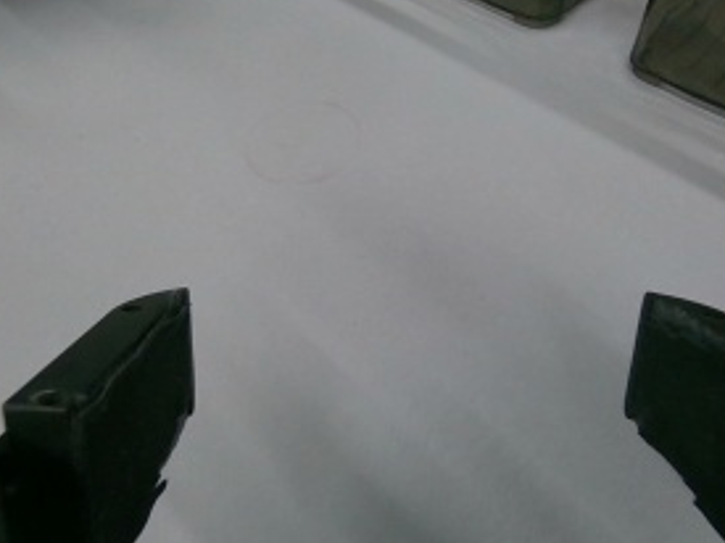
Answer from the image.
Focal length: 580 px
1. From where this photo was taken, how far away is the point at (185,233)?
6.8 inches.
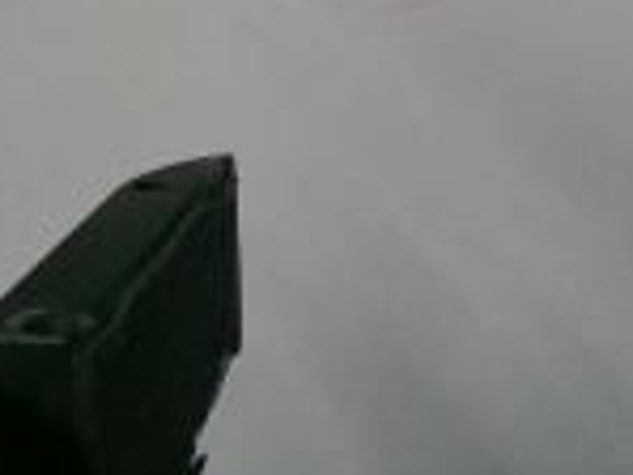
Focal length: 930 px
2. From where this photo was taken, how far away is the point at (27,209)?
6.8 inches.
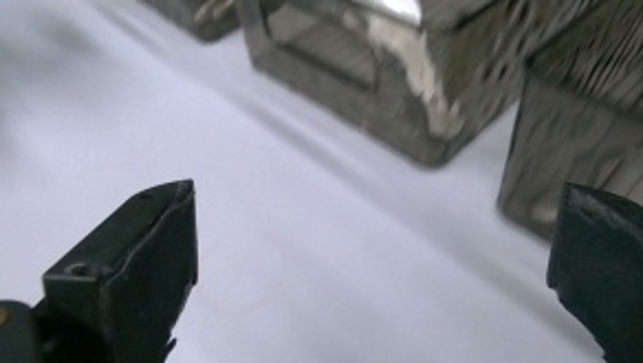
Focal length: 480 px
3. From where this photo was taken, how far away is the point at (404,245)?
7.8 inches.
